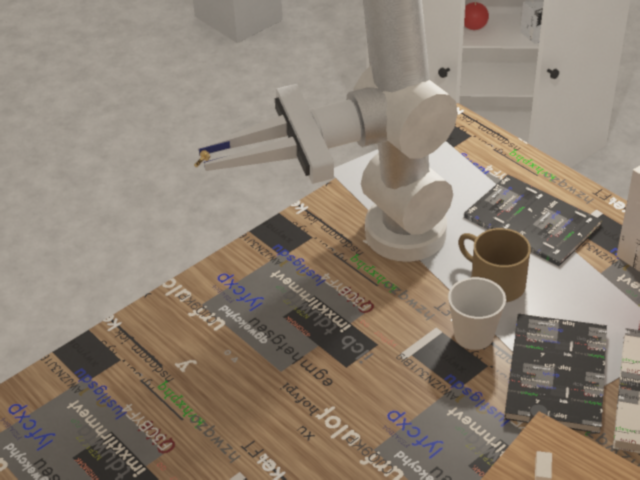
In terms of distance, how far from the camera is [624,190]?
326.7 centimetres

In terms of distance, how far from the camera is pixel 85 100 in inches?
143.94

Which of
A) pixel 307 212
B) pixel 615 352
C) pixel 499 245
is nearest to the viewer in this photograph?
pixel 615 352

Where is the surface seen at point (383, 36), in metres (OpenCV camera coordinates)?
(0.082, -0.264, 1.542)

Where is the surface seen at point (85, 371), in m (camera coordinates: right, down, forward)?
(-0.340, 0.191, 1.724)

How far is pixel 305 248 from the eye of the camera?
6.229 ft

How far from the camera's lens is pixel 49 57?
3.834 m

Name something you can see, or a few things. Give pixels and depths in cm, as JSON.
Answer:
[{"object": "mug", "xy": [499, 253], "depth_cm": 183.7}, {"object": "block", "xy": [543, 466], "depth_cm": 132.8}]

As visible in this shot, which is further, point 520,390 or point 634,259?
point 634,259

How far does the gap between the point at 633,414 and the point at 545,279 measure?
0.291 m

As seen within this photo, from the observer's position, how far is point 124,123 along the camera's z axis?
3.564 meters

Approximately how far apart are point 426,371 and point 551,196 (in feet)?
1.399

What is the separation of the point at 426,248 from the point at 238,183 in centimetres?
155.2

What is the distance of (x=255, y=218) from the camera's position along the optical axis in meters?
3.233

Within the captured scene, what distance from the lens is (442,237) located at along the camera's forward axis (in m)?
1.870

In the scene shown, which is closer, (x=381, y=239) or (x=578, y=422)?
(x=578, y=422)

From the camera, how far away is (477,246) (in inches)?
70.91

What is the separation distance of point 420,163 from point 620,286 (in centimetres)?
36.3
